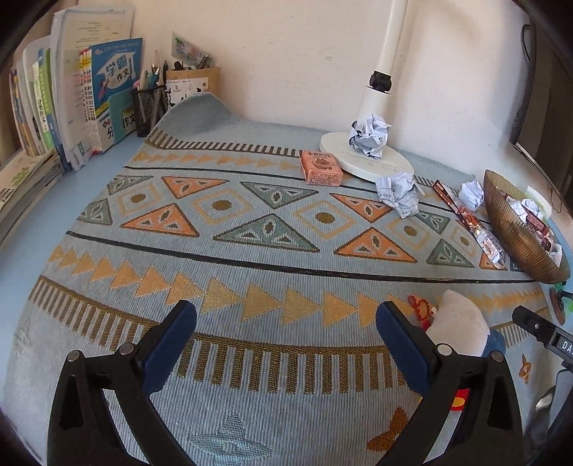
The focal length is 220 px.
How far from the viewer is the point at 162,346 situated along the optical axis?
2.67 inches

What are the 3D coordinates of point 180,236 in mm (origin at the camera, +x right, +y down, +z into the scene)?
(-88, -3, 172)

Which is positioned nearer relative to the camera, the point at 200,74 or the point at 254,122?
the point at 200,74

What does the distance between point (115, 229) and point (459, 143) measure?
2.047 ft

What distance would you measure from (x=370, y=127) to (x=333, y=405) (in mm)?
324

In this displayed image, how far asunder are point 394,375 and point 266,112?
431mm

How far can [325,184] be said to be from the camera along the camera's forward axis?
0.246 m

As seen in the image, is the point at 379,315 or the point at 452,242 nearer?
the point at 379,315

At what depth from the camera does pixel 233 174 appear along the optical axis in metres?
0.245

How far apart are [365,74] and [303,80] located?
0.113 meters

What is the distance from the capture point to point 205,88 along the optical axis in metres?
0.274

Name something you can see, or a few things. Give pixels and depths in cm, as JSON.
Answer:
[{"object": "pen holder", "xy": [149, 108], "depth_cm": 29.5}, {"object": "patterned mat", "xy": [251, 251], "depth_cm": 17.0}, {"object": "white plush toy", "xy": [458, 328], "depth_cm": 10.5}, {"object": "pink box", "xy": [321, 167], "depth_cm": 23.9}]

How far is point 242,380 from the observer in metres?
0.105

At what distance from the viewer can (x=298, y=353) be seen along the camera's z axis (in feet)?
0.394

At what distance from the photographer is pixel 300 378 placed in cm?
10.9

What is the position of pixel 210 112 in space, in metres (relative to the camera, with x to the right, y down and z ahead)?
(-0.122, -0.210, 0.307)

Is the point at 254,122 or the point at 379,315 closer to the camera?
the point at 379,315

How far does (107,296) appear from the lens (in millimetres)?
122
